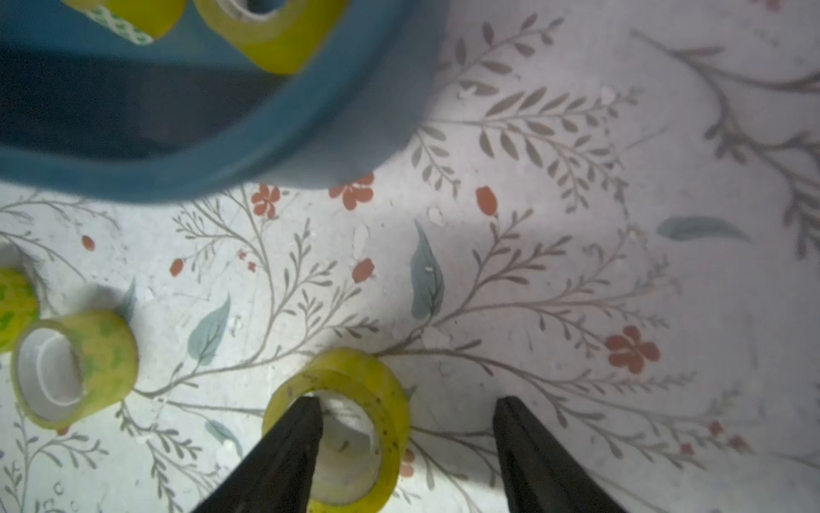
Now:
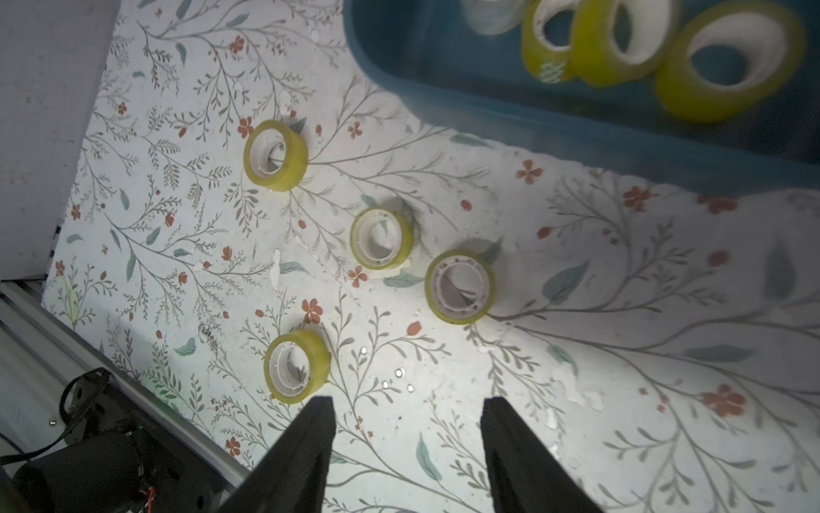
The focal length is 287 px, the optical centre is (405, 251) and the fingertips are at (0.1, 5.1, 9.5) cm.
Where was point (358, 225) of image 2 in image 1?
out of view
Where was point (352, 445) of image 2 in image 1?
out of view
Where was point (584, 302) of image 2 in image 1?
[233, 357]
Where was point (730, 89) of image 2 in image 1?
[269, 18]
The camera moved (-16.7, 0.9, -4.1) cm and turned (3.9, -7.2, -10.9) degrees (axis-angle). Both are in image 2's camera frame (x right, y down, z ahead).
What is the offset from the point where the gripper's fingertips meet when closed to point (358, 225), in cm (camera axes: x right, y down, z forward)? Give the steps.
In image 1: out of view, so can't triangulate
Depth ≈ 19.7 cm
Right of the camera = (x - centre x) × depth / focal length = (358 - 405) × 19.7 / 287 = -3.2 cm
Down from the camera = (y - centre y) × depth / focal length = (225 - 251) × 19.7 / 287 = -1.8 cm
Offset = (right, down, depth) - fingertips = (-3.2, -1.8, 19.7) - (0.1, 5.1, 9.5) = (-3.3, -6.9, 10.2) cm
Between the fingers? no
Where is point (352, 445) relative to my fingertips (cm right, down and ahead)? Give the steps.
In image 1: out of view, so can't triangulate
Depth ≈ 20.5 cm
Right of the camera ≈ -3.8 cm
Down from the camera ≈ 12.9 cm
Offset = (right, down, depth) - fingertips = (-3.8, 12.9, 20.5) - (0.1, 5.1, 9.5) = (-3.9, 7.8, 11.0) cm
Between the fingers? no
